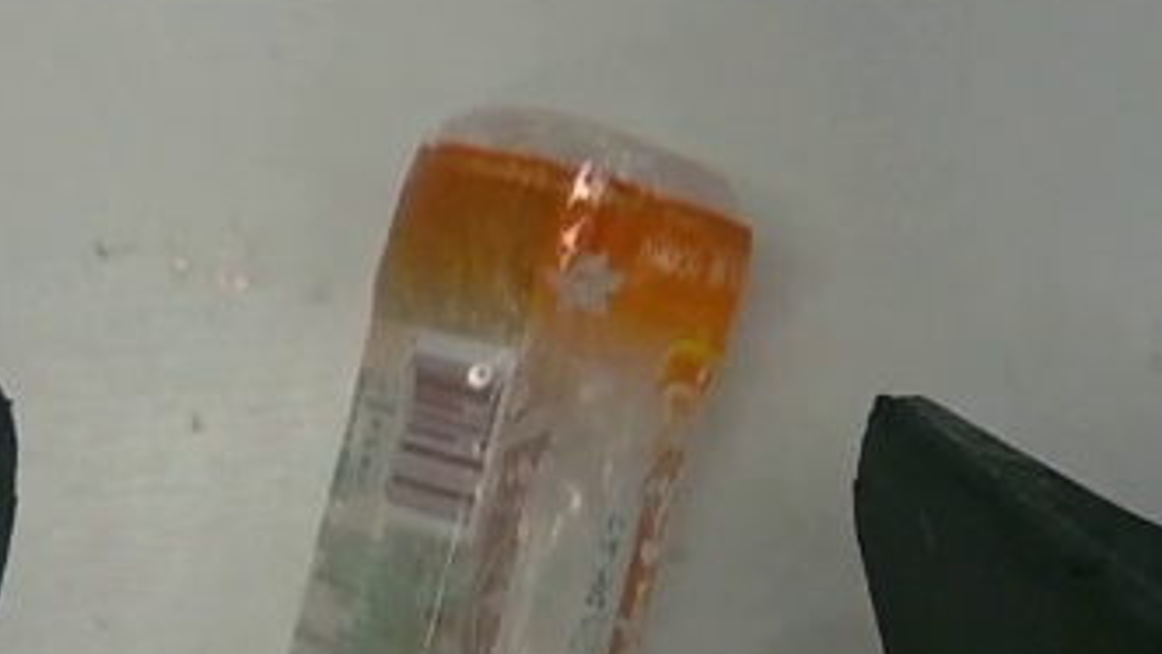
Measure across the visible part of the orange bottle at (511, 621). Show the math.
Physical size ~ 5.8 cm
Opposite edges: (314, 572), (633, 652)
Apparent size = sqrt((633 - 314)**2 + (652 - 572)**2) = 329 px
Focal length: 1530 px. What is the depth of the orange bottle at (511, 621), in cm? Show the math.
Depth = focal length * physical size / apparent size = 1530 * 5.8 / 329 = 27.0 cm
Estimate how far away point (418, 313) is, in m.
0.272
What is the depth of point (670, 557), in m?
0.313
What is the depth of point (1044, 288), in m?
0.316
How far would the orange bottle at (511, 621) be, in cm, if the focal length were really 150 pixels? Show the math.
Depth = focal length * physical size / apparent size = 150 * 5.8 / 329 = 2.6 cm
